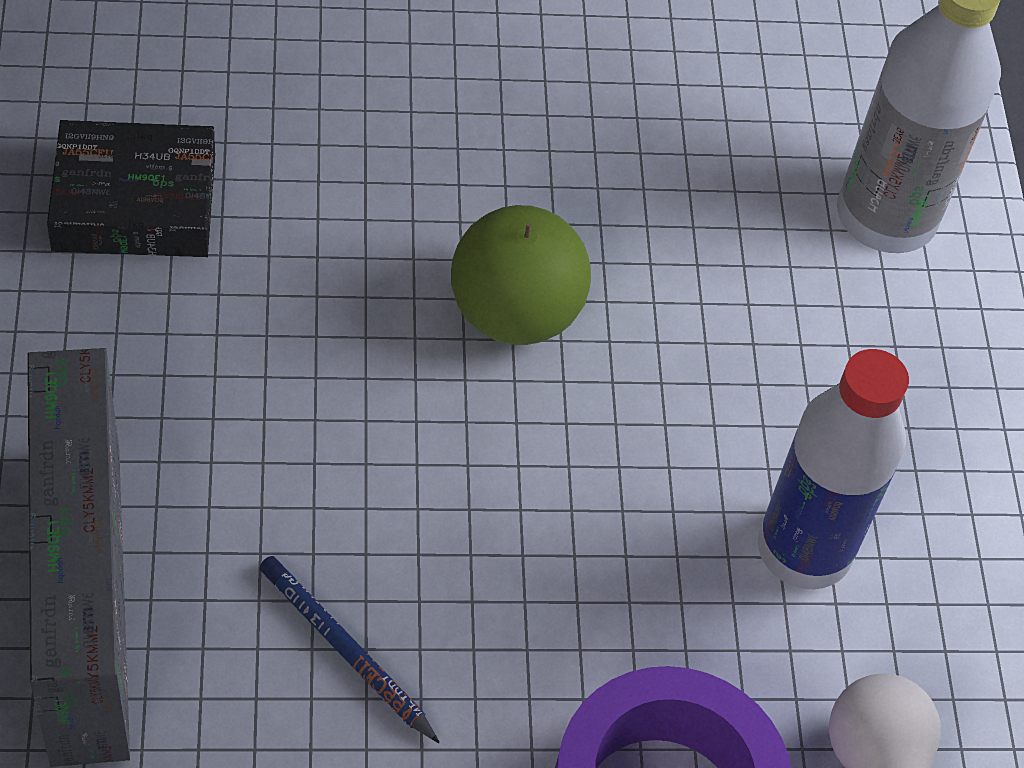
the surface at (513, 330) rearward offset from the box at pixel (76, 559) (millimeters) ... 163
spatial distance the surface at (115, 355) to the bottle at pixel (836, 473) (millimeters) ... 397
the surface at (65, 684) depth from viewpoint (millimeters) ... 949
viewer distance to the bottle at pixel (836, 473) (millimeters) ... 1017
the surface at (84, 501) distance from lens (millimeters) ... 994
